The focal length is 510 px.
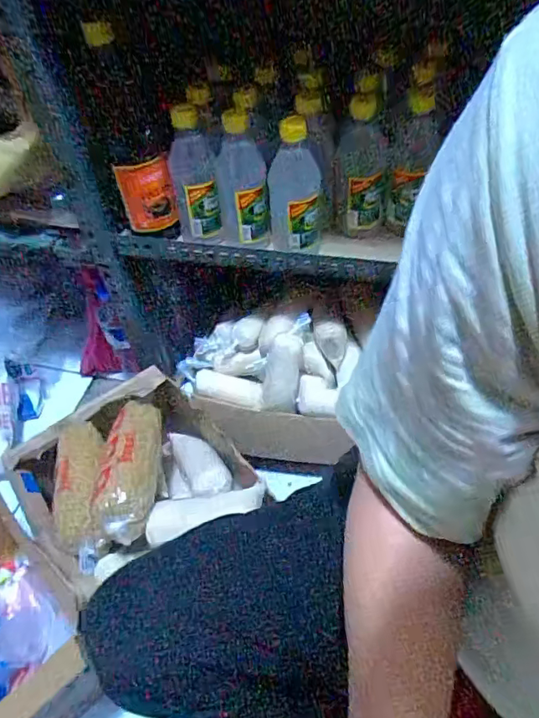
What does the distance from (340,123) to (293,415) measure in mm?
416

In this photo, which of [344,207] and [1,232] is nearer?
[344,207]

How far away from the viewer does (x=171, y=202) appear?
69.2cm

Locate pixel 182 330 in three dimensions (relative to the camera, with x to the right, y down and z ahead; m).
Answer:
(-0.147, -0.047, 0.883)

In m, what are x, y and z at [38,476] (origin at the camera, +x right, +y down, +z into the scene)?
(-0.349, 0.179, 0.763)

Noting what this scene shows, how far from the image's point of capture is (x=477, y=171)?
0.18 meters

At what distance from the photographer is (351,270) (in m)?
0.68

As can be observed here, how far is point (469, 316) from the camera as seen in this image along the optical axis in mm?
189

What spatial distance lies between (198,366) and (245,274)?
0.630 feet

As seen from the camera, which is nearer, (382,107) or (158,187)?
(382,107)

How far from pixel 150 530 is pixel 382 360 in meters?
0.48

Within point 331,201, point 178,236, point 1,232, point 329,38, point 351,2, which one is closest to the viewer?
point 351,2

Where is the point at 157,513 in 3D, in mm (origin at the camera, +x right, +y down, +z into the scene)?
(-147, 204, 662)

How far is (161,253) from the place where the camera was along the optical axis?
2.446 ft

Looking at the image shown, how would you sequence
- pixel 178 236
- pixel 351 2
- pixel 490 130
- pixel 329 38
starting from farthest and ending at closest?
1. pixel 178 236
2. pixel 329 38
3. pixel 351 2
4. pixel 490 130

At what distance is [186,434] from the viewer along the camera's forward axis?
32.90 inches

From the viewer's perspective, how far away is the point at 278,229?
0.70 m

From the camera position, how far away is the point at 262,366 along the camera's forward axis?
2.674 feet

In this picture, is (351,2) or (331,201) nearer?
(351,2)

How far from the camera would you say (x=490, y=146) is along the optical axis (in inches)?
6.81

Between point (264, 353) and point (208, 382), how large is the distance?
4.20 inches

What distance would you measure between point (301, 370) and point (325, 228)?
225mm

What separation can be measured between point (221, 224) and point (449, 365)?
1.831 ft
